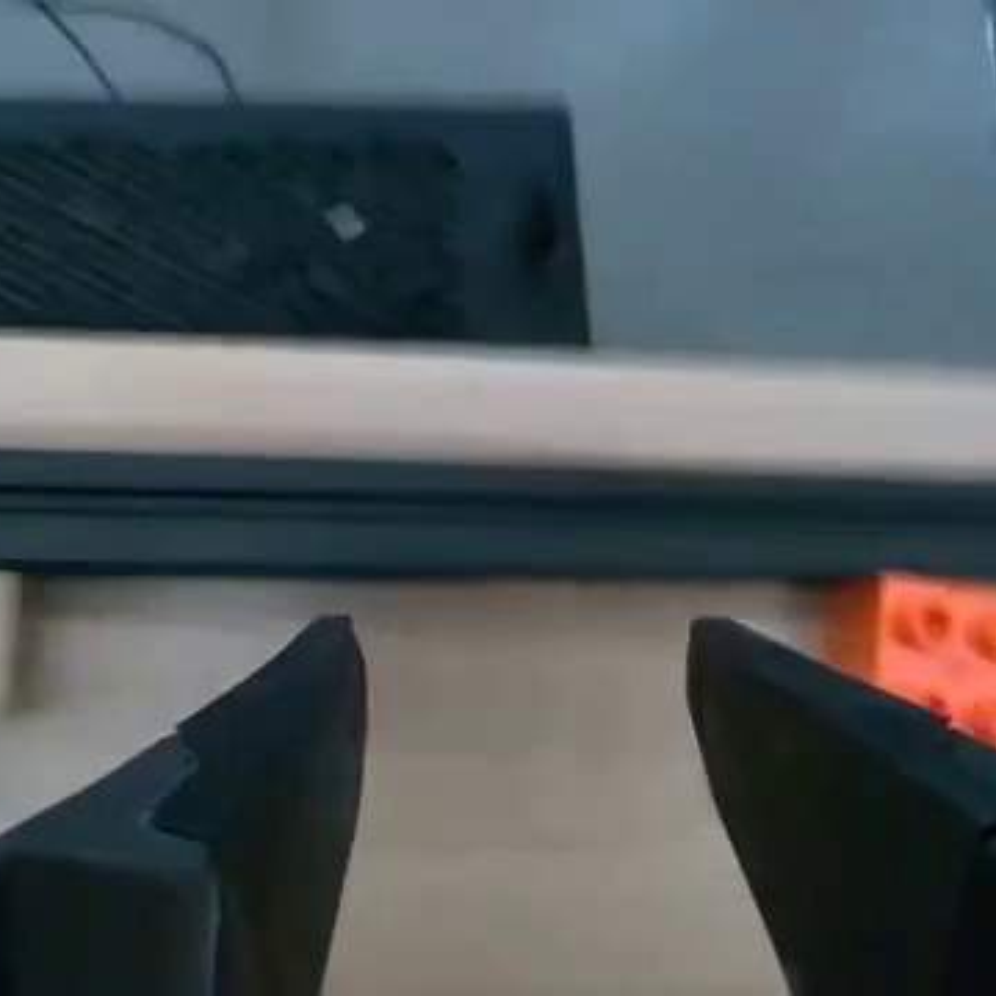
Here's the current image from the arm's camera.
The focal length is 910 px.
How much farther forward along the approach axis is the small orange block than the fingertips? About 5.4 cm
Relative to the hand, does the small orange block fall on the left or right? Right
